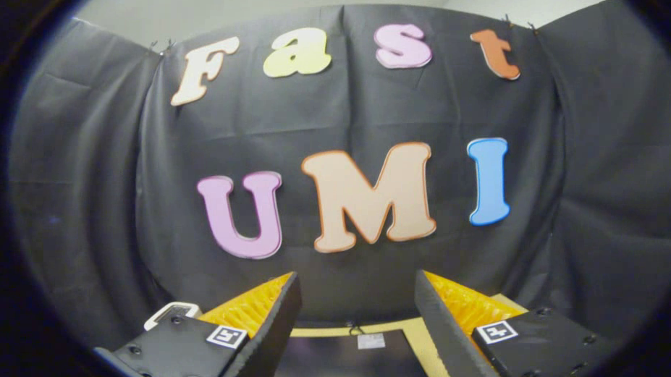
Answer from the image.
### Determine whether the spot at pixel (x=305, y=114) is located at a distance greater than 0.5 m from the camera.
yes

